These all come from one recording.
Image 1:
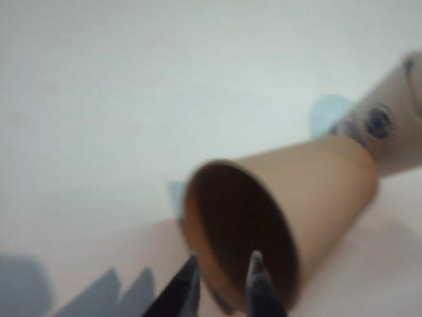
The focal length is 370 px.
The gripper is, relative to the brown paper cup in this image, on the left.
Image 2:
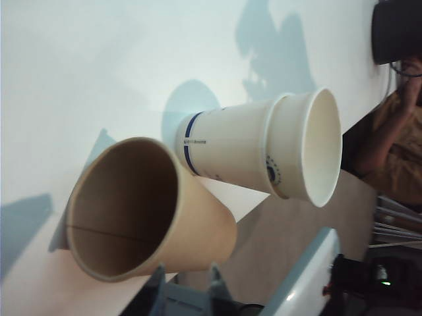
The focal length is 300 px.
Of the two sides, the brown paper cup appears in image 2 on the left.
